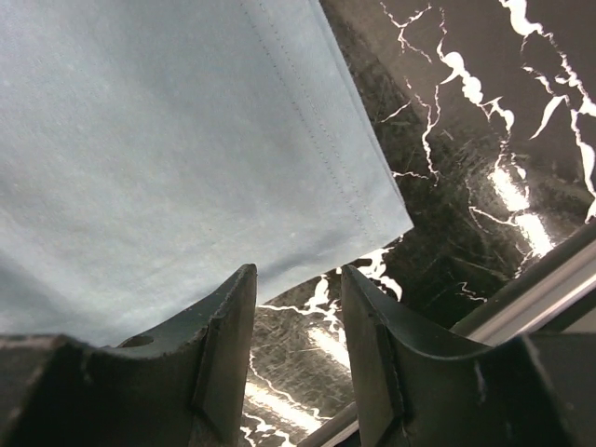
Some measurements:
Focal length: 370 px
Input: How much distance separates the camera from the spot at pixel column 33, row 25? I need it in centimeters.
Output: 12.6 cm
Input: Say how far the spot at pixel column 405, row 255 is from the spot at pixel column 33, row 25. I need it in centimeters.
Output: 19.0 cm
Input: Of the two, the spot at pixel column 375, row 345 and the spot at pixel column 372, row 268, which is closest to the camera?
Output: the spot at pixel column 375, row 345
